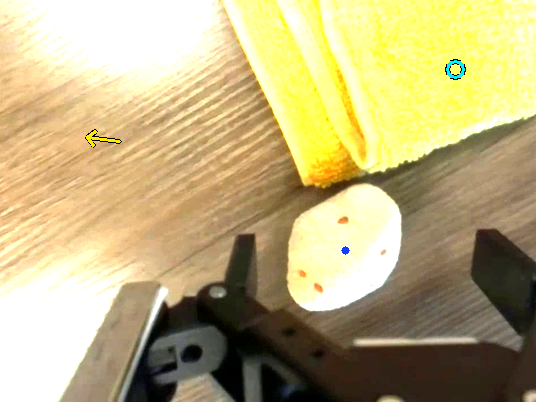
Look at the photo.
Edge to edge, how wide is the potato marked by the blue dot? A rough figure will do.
52 mm
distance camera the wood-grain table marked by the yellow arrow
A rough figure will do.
173 mm
